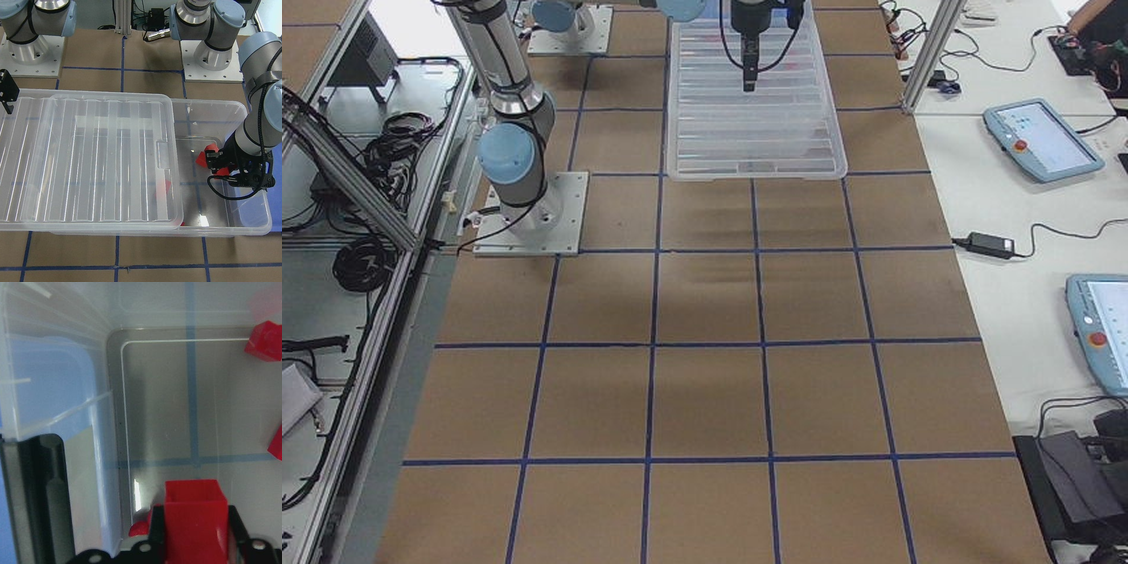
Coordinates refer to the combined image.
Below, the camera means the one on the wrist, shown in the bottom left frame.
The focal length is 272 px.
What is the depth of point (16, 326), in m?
0.140
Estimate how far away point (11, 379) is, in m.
0.136
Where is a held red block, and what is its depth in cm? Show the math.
Pixel: (196, 520)
Endpoints: (164, 521), (228, 521)
Apparent size = 228 − 164 = 64 px
True size ≈ 3.1 cm
Depth = focal length × true size / apparent size = 272 × 3.1 / 64 = 13.2 cm
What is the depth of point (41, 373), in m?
0.164
